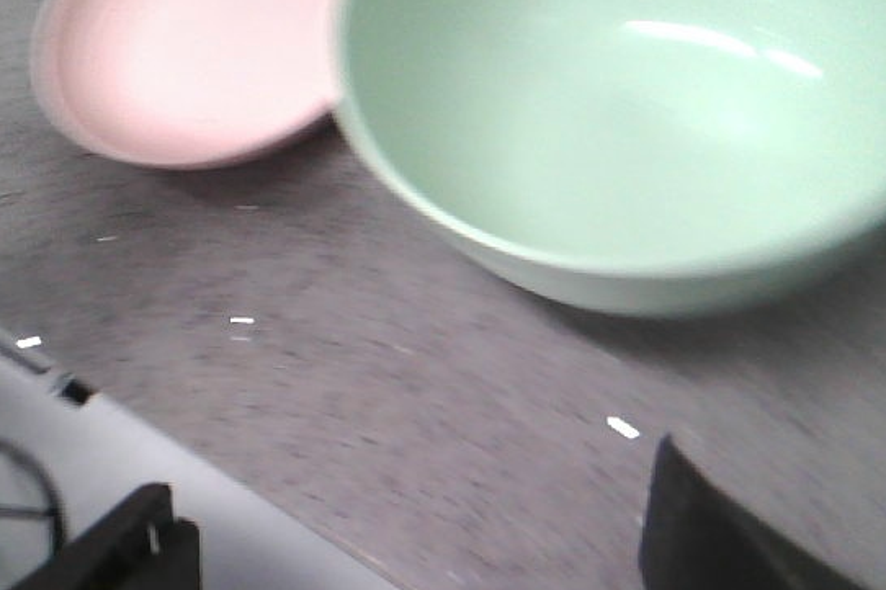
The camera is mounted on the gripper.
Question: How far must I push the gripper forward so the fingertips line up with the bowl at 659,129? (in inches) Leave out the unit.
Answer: 9.1

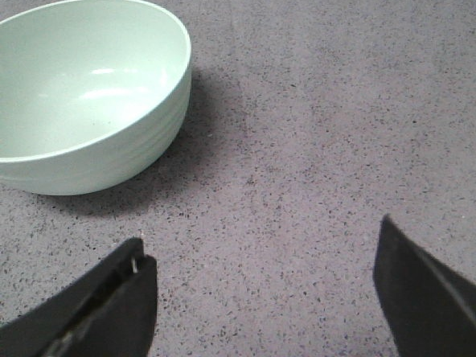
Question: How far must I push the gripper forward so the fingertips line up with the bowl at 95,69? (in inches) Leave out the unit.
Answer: 11.8

